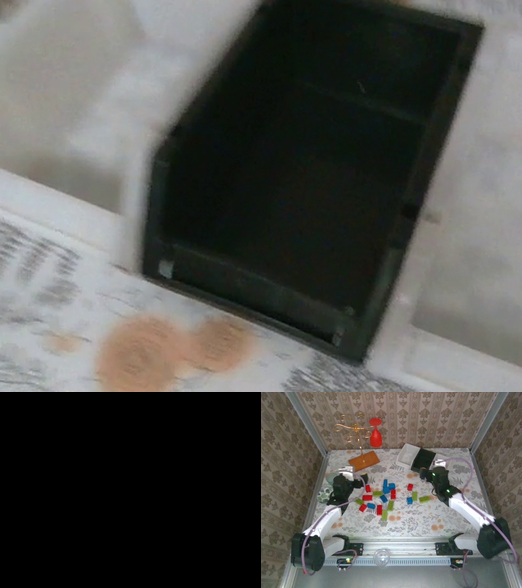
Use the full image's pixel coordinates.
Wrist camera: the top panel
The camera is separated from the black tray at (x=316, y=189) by 30.0 centimetres.
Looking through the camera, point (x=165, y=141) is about 23.3 centimetres away.
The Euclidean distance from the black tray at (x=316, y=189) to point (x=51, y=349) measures 16.9 centimetres.
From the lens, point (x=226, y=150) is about 27.8 centimetres away.
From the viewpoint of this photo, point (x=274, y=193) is 30.1 centimetres away.
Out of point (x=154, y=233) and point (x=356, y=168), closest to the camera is point (x=154, y=233).
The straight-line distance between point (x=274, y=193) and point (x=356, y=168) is 5.3 centimetres.
